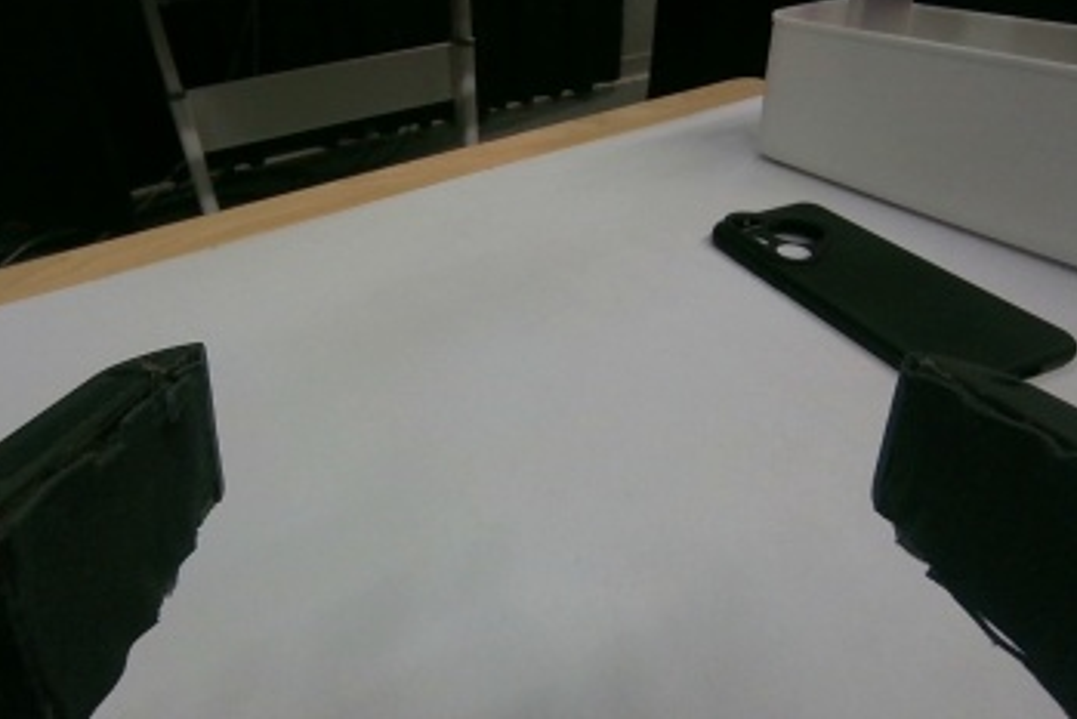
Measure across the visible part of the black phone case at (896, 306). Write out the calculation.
True size ≈ 16.1 cm
Endpoints: (726, 219), (1031, 375)
Apparent size = √((1031 - 726)² + (375 - 219)²) = 343 px
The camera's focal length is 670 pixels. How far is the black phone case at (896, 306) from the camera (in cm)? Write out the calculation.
Depth = focal length × true size / apparent size = 670 × 16.1 / 343 = 31.4 cm
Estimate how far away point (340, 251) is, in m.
0.39
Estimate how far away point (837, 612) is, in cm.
20.1
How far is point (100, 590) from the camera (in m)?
0.07
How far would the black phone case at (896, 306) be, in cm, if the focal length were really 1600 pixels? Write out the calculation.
Depth = focal length × true size / apparent size = 1600 × 16.1 / 343 = 75.1 cm
